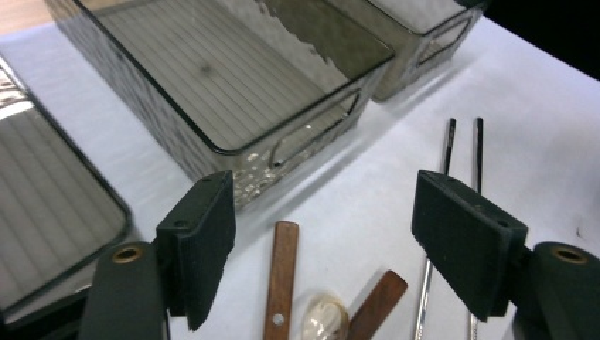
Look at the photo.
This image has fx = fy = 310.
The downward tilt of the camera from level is 56°.
